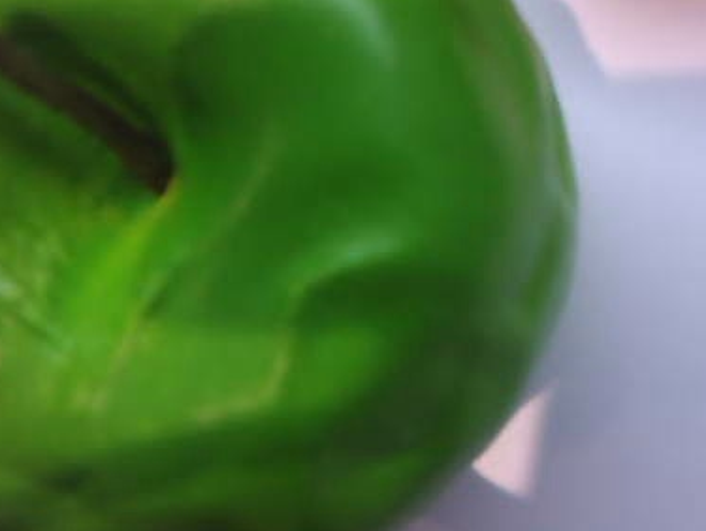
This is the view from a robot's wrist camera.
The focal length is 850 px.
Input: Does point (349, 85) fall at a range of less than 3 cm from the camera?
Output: No
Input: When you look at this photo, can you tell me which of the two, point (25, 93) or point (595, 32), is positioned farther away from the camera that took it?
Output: point (595, 32)
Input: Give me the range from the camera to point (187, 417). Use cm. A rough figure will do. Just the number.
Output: 6
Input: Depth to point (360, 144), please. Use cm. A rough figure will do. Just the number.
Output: 6
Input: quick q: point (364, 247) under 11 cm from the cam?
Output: Yes
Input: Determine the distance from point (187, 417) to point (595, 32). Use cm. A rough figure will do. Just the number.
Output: 9
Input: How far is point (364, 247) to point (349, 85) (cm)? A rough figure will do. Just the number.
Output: 1
